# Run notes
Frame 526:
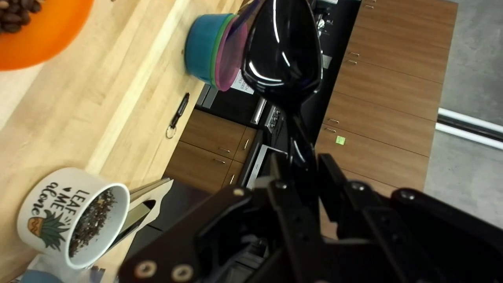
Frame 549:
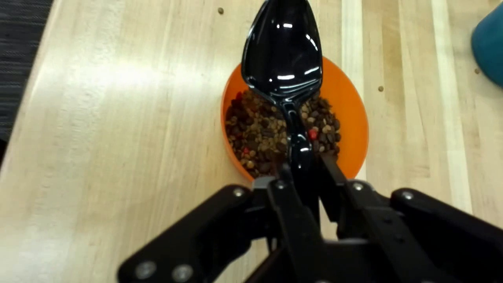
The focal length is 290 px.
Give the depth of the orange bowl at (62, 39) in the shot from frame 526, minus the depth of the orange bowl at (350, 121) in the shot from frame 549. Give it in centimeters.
-6.2
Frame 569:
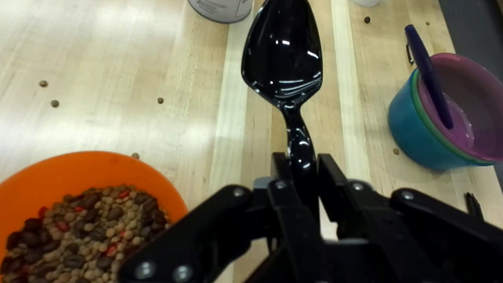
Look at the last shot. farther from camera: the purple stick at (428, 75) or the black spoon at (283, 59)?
purple stick
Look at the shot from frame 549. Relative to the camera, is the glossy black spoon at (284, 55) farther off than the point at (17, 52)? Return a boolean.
False
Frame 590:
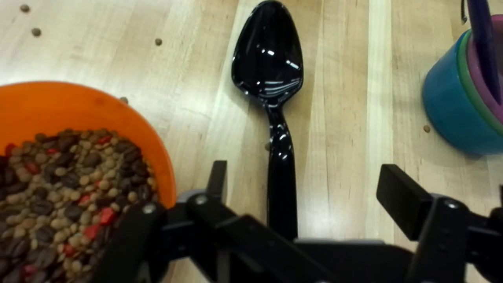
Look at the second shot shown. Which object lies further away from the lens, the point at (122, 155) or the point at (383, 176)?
point at (383, 176)
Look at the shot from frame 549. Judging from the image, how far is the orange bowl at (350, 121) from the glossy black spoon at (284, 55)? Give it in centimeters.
10.3
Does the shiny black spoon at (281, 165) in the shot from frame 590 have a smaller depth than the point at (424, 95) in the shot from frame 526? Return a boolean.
True
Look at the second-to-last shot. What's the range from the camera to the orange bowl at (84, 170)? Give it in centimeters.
18.6
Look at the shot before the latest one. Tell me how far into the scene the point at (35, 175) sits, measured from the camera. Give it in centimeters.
16.7
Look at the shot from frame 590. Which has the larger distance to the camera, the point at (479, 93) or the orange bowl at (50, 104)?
point at (479, 93)
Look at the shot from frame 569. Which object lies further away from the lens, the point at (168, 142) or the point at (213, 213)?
point at (168, 142)
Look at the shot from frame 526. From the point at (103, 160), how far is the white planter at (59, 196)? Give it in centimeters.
9.1
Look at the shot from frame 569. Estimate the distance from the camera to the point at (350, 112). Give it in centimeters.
31.7
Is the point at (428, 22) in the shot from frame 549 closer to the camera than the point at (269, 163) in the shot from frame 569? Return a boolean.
False
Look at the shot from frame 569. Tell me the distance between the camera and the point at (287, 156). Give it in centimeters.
16.2
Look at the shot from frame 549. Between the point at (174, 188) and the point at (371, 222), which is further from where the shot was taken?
point at (174, 188)
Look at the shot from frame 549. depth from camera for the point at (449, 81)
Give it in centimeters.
34.2
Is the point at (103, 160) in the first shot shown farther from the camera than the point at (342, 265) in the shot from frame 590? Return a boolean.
True
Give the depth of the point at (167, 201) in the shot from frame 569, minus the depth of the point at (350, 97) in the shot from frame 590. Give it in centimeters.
-6.4
